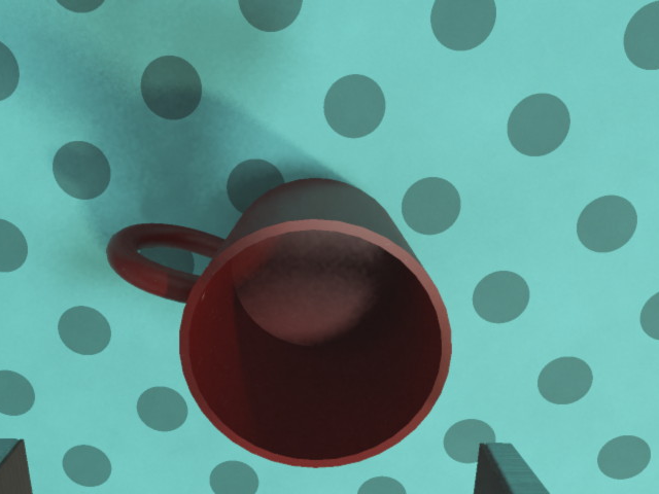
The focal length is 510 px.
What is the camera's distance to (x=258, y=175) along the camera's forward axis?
22.5 cm

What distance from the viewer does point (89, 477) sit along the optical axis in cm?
26.5

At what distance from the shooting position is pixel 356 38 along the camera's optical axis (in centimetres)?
21.1

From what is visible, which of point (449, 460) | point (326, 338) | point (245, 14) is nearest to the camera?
point (245, 14)

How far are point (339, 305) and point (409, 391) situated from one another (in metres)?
0.07

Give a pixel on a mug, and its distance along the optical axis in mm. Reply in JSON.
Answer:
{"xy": [303, 323], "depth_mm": 240}

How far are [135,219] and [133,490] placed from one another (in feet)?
0.49

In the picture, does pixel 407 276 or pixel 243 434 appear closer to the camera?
pixel 243 434

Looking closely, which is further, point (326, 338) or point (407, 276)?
point (326, 338)

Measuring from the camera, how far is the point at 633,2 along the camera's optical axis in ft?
0.69

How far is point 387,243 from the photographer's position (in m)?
0.15

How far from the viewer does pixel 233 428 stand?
0.16 m

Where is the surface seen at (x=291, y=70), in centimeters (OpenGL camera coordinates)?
(-1.6, 7.4, -21.3)

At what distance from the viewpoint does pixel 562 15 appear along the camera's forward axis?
211mm

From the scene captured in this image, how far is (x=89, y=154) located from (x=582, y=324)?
23.9 cm

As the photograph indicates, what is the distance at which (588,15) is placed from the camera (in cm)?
21.1

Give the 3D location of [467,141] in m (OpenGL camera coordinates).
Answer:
(0.059, 0.045, -0.223)

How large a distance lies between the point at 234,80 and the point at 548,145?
5.37 inches
